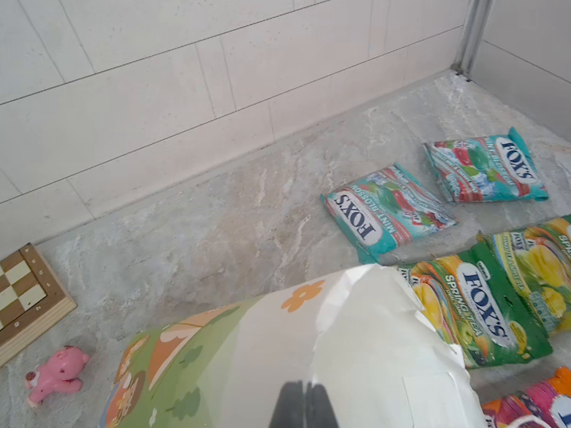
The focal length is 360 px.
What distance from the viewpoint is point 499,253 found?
1.434 feet

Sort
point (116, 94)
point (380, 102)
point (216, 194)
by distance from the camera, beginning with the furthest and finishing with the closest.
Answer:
point (380, 102)
point (216, 194)
point (116, 94)

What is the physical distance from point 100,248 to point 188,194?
14.6cm

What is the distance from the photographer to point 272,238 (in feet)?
1.696

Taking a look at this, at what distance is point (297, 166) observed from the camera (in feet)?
1.975

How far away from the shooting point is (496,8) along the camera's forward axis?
66.7 cm

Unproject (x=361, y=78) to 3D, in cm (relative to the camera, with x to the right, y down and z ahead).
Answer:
(14.8, -24.8, 68.1)

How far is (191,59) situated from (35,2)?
0.183 metres

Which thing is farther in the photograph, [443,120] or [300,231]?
[443,120]

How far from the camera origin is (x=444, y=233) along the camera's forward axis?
0.495m

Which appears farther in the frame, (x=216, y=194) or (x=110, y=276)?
(x=216, y=194)

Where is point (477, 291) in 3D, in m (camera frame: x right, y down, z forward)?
(0.230, 0.086, 0.422)

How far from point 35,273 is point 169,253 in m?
0.167

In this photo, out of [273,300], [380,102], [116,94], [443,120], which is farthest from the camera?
[380,102]

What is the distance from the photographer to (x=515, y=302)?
1.327 ft

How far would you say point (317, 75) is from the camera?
0.630 m

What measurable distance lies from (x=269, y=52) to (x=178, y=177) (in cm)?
25.0

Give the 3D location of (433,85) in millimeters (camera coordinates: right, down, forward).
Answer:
(305, -246, 710)

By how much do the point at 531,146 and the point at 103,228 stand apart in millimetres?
706

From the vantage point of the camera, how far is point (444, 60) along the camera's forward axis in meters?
0.755

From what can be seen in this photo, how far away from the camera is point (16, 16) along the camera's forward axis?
394mm

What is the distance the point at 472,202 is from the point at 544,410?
0.268 m

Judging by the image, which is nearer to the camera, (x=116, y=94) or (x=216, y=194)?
(x=116, y=94)
